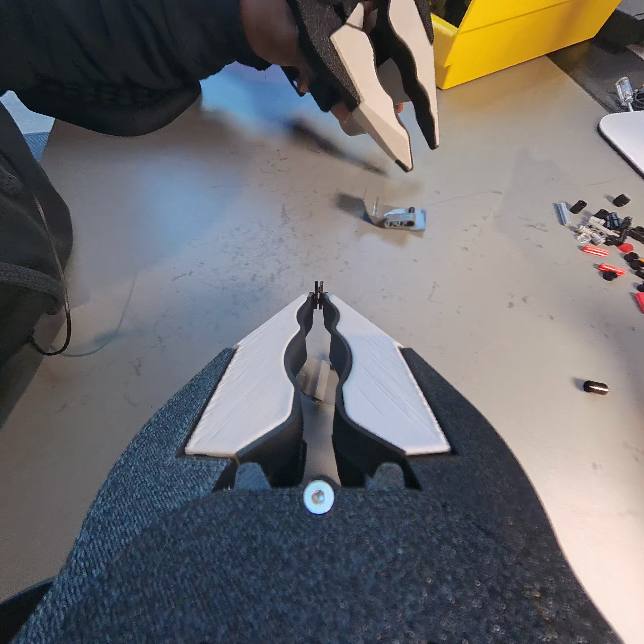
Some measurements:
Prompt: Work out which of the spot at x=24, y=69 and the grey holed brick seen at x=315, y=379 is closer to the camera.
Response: the grey holed brick seen at x=315, y=379

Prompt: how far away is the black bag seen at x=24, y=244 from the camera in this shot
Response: 16.6 centimeters

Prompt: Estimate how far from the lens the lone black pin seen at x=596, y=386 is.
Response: 16.1 centimeters

